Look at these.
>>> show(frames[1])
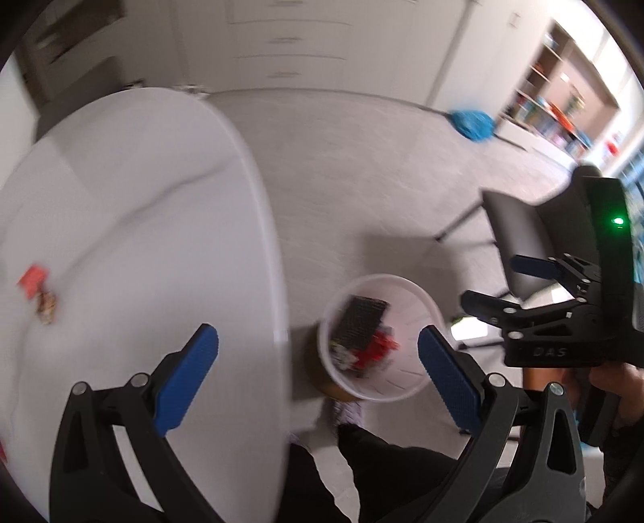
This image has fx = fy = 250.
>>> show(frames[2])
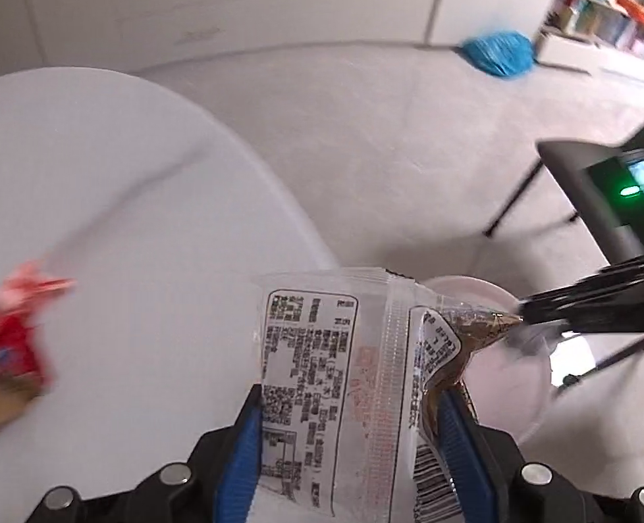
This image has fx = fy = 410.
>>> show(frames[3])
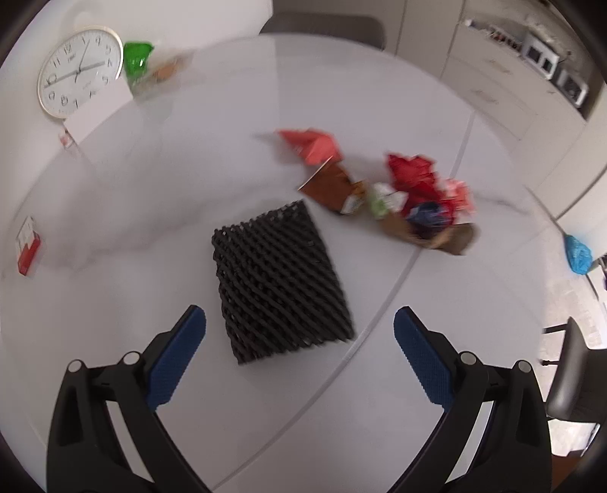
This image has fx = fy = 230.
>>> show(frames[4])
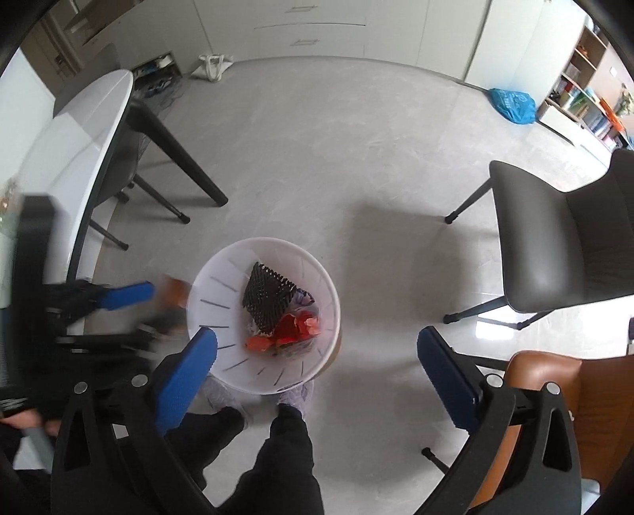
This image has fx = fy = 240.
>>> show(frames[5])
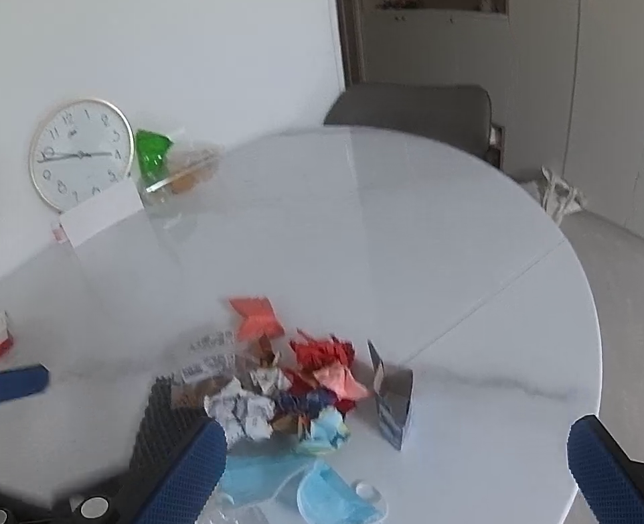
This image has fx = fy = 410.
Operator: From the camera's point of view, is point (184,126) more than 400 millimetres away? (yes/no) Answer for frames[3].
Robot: no
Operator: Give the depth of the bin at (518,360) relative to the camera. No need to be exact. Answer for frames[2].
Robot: ~556 millimetres
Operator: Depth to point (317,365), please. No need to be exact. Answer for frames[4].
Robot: ~359 millimetres
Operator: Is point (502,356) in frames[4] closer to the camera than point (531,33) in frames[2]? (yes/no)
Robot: yes
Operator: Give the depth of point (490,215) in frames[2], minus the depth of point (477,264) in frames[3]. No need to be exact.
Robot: 1147 millimetres
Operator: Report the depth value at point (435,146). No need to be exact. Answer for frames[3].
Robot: ~283 millimetres
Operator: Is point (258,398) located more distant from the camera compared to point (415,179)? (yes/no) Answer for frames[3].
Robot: no
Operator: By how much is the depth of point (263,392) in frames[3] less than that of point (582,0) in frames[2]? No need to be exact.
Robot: 1732 millimetres
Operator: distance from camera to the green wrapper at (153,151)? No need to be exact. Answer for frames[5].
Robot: ~892 millimetres
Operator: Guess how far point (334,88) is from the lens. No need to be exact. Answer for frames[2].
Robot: ~1718 millimetres
